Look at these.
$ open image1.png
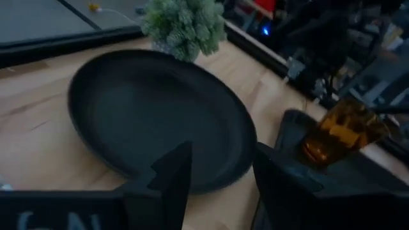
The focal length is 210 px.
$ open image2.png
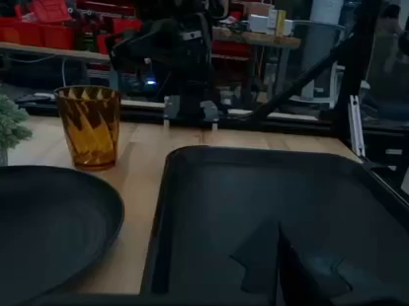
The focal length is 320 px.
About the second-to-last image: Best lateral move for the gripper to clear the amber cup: left.
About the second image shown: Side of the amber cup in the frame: left.
